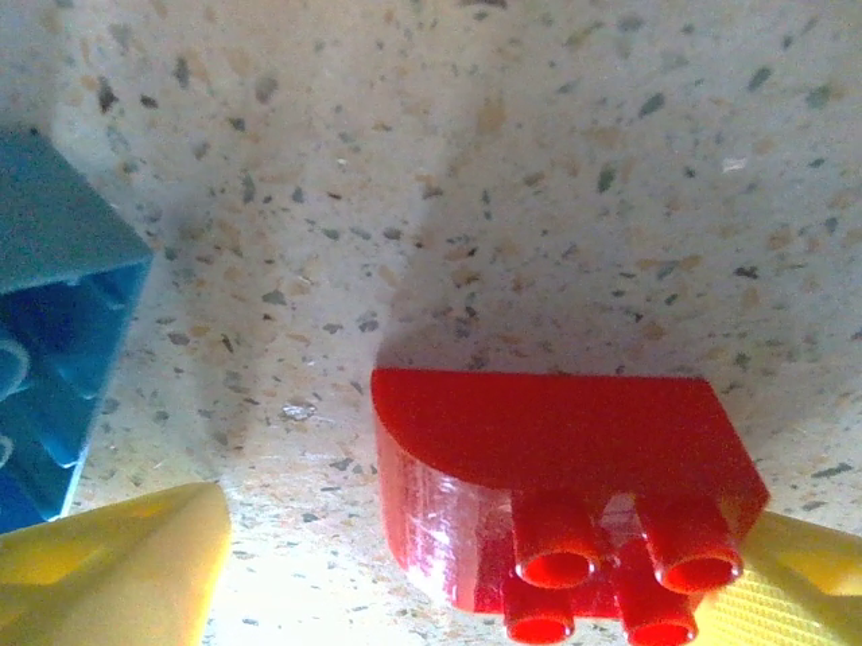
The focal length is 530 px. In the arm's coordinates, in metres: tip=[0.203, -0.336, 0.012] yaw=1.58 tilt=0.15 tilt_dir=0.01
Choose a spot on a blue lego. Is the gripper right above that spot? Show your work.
Blue lego: at (55, 362)
Spot straight below the gripper: (438, 509)
Gap right in the image ≈ -0.046 m
Gap up in the image ≈ 0.042 m
Image right, in the arm's axes = (cos(yaw), sin(yaw)) = (cos(1.58), sin(1.58)) = (-0.009, 1.000)
Image up, in the arm's axes = (-sin(yaw), cos(yaw)) = (-1.000, -0.009)
Move = gap right × image right + gap up × image up = -0.046 × (-0.009, 1.000) + 0.042 × (-1.000, -0.009) = (-0.042, -0.046) m
Goal = tip + move = (0.203, -0.336) + (-0.042, -0.046) = (0.161, -0.382) m
Length of the move = √((-0.042)² + (-0.046)²) = 0.062 m
Lined up (within 0.02 m)? 0.062 ≥ 0.02, so no
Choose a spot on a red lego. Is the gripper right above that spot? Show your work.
Red lego: at (554, 491)
Spot straight below the gripper: (438, 509)
Gap right in the image ≈ 0.013 m
Gap up in the image ≈ 0.033 m
Image right, in the arm's axes = (cos(yaw), sin(yaw)) = (cos(1.58), sin(1.58)) = (-0.009, 1.000)
Image up, in the arm's axes = (-sin(yaw), cos(yaw)) = (-1.000, -0.009)
Move = gap right × image right + gap up × image up = 0.013 × (-0.009, 1.000) + 0.033 × (-1.000, -0.009) = (-0.033, 0.013) m
Goal = tip + move = (0.203, -0.336) + (-0.033, 0.013) = (0.170, -0.323) m
Length of the move = √((-0.033)² + 0.013²) = 0.035 m
Lined up (within 0.02 m)? 0.035 ≥ 0.02, so no
